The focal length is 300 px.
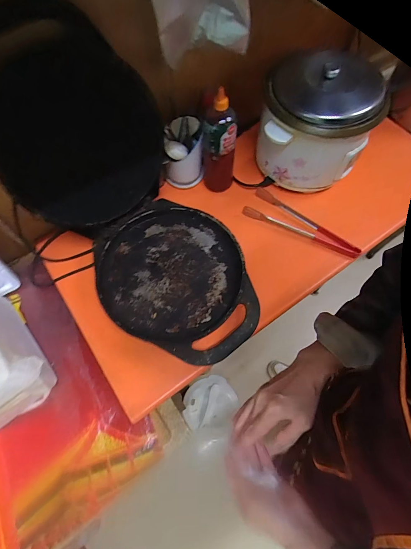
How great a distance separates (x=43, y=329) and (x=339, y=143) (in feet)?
2.855

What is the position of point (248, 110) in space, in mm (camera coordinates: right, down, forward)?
(133, -508, 924)

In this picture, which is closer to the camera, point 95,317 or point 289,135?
point 289,135

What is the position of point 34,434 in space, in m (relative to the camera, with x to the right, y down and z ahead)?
(-0.395, 0.369, 0.682)

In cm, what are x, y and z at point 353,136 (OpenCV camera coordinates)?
(34.2, -31.8, 68.8)

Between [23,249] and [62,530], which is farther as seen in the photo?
[23,249]

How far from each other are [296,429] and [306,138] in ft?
1.958

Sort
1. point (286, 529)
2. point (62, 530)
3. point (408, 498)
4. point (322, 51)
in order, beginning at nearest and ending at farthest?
point (408, 498)
point (286, 529)
point (62, 530)
point (322, 51)

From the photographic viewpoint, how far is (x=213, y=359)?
2.121ft

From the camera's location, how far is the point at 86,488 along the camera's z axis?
0.630 m

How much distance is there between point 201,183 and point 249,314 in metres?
0.423

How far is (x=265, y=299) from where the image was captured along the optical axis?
2.460ft

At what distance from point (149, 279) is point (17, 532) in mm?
592

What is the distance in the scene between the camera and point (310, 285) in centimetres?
77.2

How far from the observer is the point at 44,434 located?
0.683 m

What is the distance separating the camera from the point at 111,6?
613 millimetres

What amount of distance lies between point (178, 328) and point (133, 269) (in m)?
0.195

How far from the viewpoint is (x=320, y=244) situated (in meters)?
0.805

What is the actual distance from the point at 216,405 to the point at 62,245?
0.825m

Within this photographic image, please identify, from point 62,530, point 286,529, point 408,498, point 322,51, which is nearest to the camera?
point 408,498

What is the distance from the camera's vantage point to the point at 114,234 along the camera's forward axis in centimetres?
77.8

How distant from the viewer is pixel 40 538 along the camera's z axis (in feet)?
2.004

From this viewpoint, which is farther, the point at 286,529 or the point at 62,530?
the point at 62,530
